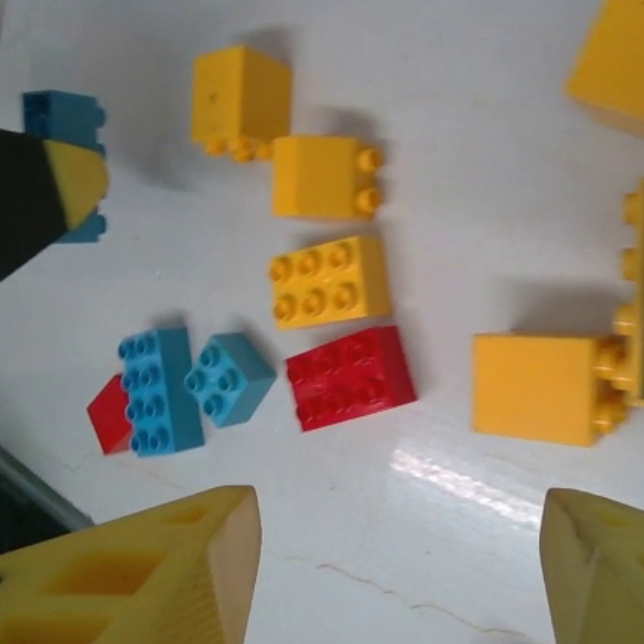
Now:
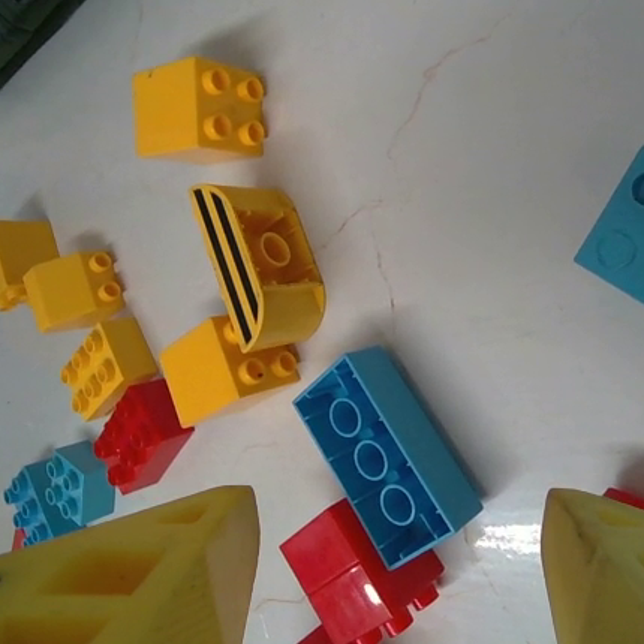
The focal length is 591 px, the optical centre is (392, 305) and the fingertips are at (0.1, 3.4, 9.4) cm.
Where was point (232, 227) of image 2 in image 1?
out of view
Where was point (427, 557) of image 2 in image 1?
out of view
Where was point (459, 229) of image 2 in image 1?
out of view
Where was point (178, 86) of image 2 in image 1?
out of view
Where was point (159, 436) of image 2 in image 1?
[389, 399]
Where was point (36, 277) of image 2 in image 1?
[296, 152]
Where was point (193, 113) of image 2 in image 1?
out of view
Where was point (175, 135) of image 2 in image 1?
out of view
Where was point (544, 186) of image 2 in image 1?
out of view
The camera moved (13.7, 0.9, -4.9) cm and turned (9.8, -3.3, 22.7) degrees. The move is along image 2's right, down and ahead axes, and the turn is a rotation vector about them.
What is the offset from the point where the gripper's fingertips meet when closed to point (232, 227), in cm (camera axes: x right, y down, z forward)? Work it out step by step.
Same point in image 1: out of view, so can't triangulate
Depth by eye ~ 20.1 cm
Right of the camera = (x - centre x) * depth / focal length = (232 - 392) * 20.1 / 591 = -5.4 cm
Down from the camera = (y - centre y) * depth / focal length = (227 - 305) * 20.1 / 591 = -2.7 cm
From the fingertips = (right, down, depth) - fingertips = (-5.4, -2.7, 20.1) - (0.1, 3.4, 9.4) = (-5.5, -6.1, 10.7) cm
Is that point where the fingertips would close? no
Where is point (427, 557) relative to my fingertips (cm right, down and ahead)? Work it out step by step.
Same point in image 1: out of view, so can't triangulate
Depth by eye ~ 19.8 cm
Right of the camera = (x - centre x) * depth / focal length = (427 - 392) * 19.8 / 591 = 1.2 cm
Down from the camera = (y - centre y) * depth / focal length = (557 - 305) * 19.8 / 591 = 8.4 cm
From the fingertips = (right, down, depth) - fingertips = (1.2, 8.4, 19.8) - (0.1, 3.4, 9.4) = (1.1, 5.0, 10.4) cm
Is that point where the fingertips would close? no
